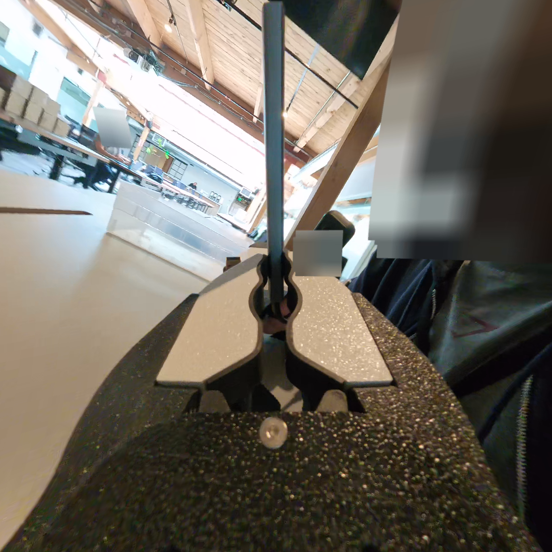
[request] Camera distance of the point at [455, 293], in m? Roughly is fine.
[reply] 0.28 meters
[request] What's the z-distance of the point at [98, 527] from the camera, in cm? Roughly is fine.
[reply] 4 centimeters
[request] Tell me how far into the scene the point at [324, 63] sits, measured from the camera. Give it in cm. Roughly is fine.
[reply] 334 centimeters
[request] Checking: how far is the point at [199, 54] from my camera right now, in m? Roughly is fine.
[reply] 4.24 meters
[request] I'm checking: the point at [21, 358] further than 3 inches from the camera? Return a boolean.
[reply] true
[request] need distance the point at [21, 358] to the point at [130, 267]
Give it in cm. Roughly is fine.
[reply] 23 centimeters
